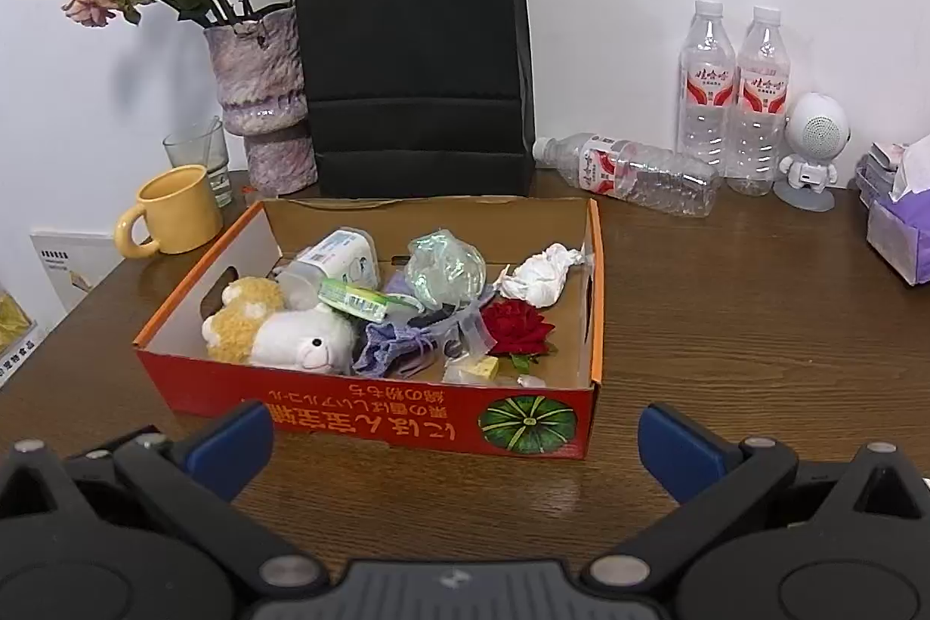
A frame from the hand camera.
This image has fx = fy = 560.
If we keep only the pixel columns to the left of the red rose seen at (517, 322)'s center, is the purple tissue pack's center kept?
no

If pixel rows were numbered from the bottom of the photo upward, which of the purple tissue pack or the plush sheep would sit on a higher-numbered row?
the purple tissue pack

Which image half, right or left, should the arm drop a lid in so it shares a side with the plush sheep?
left

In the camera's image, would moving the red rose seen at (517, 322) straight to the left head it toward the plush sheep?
yes

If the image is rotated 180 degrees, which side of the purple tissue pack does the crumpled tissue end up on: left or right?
right

